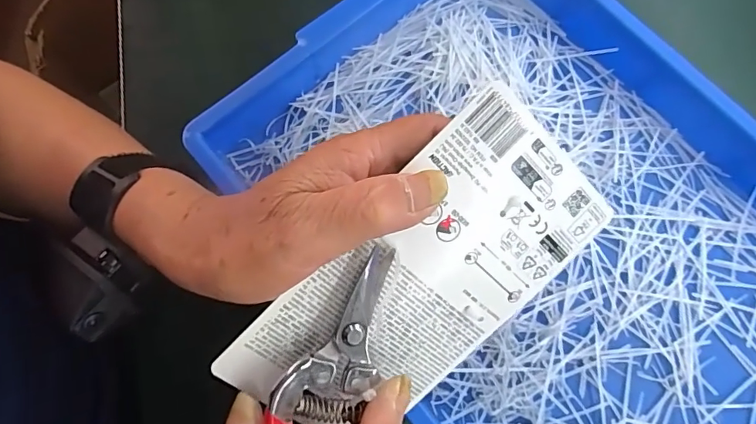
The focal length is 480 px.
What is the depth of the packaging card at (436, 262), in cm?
22.4
